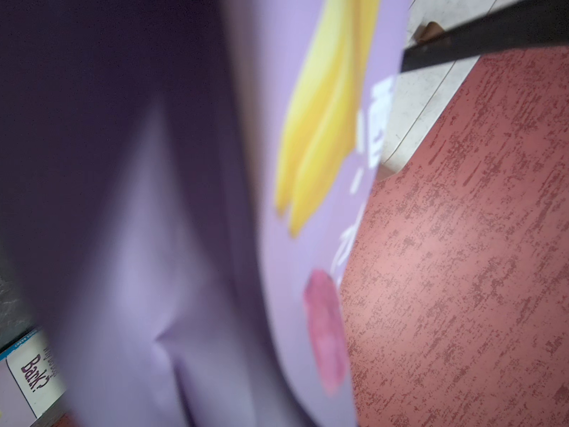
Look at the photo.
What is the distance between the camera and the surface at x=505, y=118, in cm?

59.0 cm

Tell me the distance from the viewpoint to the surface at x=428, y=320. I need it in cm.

62.9 cm

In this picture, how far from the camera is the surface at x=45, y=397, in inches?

10.4 in

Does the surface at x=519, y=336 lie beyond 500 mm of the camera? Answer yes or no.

yes

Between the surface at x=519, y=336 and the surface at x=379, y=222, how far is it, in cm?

39.9 cm

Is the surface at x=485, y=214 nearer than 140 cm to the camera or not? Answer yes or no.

yes

